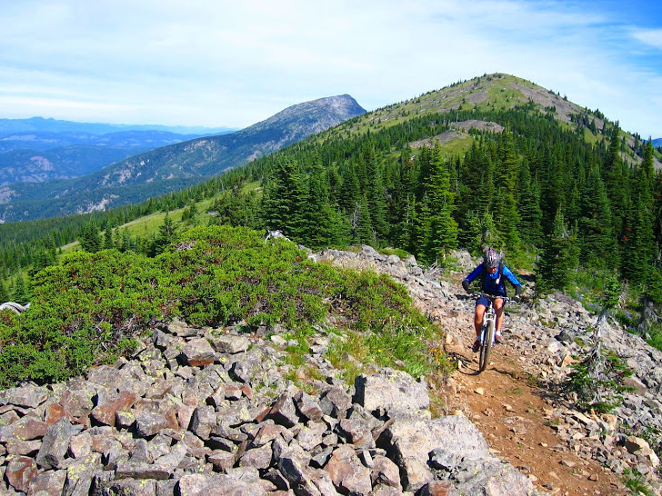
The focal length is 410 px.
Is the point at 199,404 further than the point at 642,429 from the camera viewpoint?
No

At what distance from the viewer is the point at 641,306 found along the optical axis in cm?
4024

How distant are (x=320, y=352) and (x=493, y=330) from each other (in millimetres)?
4585

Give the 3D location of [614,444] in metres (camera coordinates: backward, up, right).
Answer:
(-8.37, -4.01, 5.76)

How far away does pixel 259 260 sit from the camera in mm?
13420

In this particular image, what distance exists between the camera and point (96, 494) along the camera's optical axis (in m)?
4.94

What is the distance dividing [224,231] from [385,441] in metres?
12.5

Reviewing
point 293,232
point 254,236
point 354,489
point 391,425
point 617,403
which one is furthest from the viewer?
point 293,232

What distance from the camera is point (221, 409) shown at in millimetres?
6948

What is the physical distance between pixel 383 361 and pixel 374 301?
224cm

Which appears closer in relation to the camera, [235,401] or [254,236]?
[235,401]

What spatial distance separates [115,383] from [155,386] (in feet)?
2.17

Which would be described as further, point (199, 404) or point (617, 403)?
point (617, 403)

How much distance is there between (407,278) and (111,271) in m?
13.2

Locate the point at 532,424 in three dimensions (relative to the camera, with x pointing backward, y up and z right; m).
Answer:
(-8.97, -3.86, 4.39)

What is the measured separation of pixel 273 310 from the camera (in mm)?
10647

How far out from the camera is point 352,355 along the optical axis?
9986 millimetres

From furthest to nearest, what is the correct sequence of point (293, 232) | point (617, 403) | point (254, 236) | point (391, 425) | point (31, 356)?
point (293, 232), point (254, 236), point (617, 403), point (31, 356), point (391, 425)

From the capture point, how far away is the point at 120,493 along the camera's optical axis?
4.82 metres

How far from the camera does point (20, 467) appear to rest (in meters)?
5.32

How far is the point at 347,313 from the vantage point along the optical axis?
39.4 feet

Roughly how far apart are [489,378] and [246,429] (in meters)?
7.49

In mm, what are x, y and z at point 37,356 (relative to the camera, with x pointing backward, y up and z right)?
(-7739, -2055, -5539)
